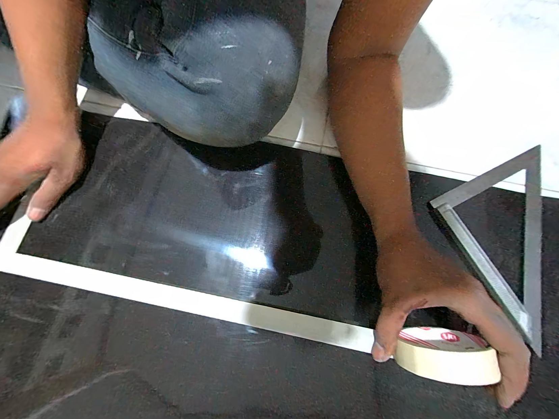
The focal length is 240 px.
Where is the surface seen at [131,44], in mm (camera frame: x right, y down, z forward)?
(-147, -164, 235)

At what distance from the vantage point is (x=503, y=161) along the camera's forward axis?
349 mm

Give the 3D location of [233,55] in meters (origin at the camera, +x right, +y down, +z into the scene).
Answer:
(-0.041, -0.137, 0.212)

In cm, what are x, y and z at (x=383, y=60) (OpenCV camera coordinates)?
(12.8, -18.3, 29.1)

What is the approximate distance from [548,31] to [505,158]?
0.285m

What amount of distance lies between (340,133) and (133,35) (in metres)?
0.262

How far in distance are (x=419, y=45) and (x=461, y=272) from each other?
1.247 ft

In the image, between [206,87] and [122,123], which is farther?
[122,123]

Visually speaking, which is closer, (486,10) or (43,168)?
(43,168)

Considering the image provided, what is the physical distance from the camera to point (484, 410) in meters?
0.219

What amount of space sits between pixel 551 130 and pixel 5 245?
790mm

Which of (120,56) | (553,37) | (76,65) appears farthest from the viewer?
(553,37)

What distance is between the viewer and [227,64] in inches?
8.32

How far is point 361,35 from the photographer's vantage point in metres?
0.287

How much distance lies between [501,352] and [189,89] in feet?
1.170

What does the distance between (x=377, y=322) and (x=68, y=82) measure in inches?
18.00

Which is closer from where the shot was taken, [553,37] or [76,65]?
[76,65]

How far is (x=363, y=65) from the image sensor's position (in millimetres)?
302

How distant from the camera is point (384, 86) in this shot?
300mm

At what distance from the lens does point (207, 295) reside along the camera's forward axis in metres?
0.289

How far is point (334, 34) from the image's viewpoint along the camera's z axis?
31.7cm

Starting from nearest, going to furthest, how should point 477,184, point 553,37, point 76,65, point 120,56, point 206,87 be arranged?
point 206,87 → point 120,56 → point 76,65 → point 477,184 → point 553,37

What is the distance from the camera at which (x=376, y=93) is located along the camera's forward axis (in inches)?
12.04
